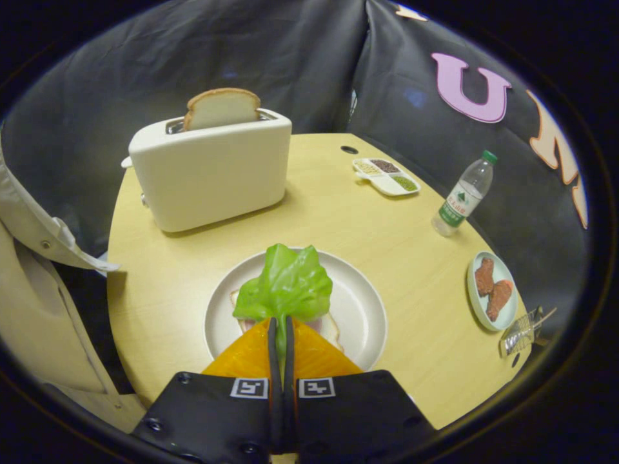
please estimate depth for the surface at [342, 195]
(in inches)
16.5

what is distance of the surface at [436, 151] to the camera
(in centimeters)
57.7

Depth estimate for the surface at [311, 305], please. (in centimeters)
14.5

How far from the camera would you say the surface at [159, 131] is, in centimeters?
17.9

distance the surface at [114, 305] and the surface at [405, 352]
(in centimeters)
40.0

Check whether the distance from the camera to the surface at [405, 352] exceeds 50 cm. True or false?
false

